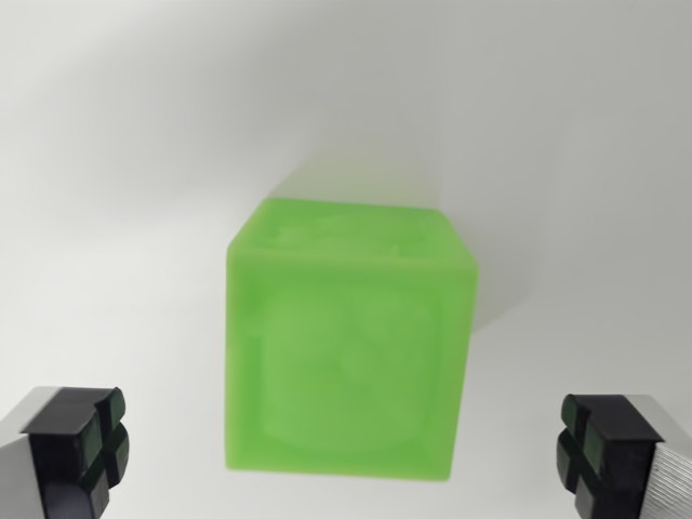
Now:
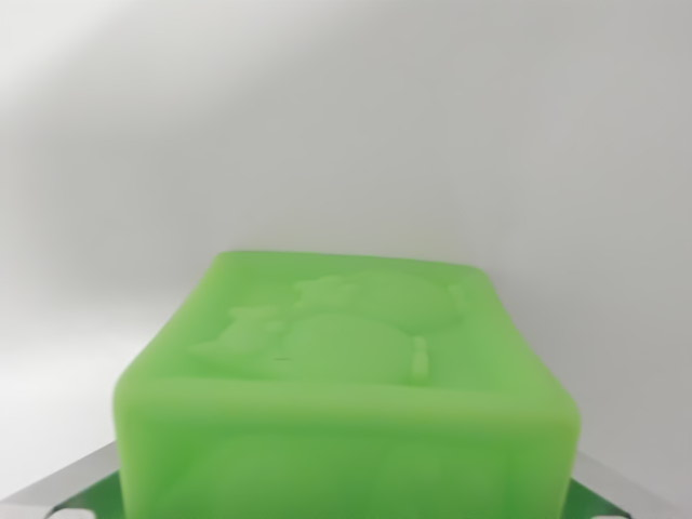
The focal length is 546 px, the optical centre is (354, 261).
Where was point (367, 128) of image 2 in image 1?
[363, 115]
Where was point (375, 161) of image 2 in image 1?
[369, 137]
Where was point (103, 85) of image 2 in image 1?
[190, 87]
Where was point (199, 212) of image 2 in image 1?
[251, 172]
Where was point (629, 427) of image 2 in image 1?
[545, 324]
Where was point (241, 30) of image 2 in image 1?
[282, 51]
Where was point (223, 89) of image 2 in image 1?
[269, 89]
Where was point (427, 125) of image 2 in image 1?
[403, 113]
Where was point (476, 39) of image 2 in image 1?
[434, 57]
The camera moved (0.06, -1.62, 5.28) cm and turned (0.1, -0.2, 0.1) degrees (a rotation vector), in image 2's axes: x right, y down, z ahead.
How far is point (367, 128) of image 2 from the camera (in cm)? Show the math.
In image 1: (363, 115)
Lens distortion: small
Without the rotation = (363, 115) rotated by (-0.1, 0.2, -0.1) degrees = (365, 116)
Disparity in y = 116 - 128 = -12 px
Pixels from centre = 116 - 261 = -145 px
Depth = (focal length · move down - pixels from centre · move ahead) / disparity = (546 · (-1.62) - (-145) · 5.28) / (-12) = (-884.52 - (-765.6)) / (-12) = -118.92 / (-12) = 9.9 cm
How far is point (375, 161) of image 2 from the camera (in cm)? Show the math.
In image 1: (369, 137)
Lens distortion: small
Without the rotation = (369, 137) rotated by (-0.1, 0.2, -0.1) degrees = (371, 138)
Disparity in y = 138 - 161 = -23 px
Pixels from centre = 138 - 261 = -123 px
Depth = (focal length · move down - pixels from centre · move ahead) / disparity = (546 · (-1.62) - (-123) · 5.28) / (-23) = (-884.52 - (-649.44)) / (-23) = -235.08 / (-23) = 10.2 cm
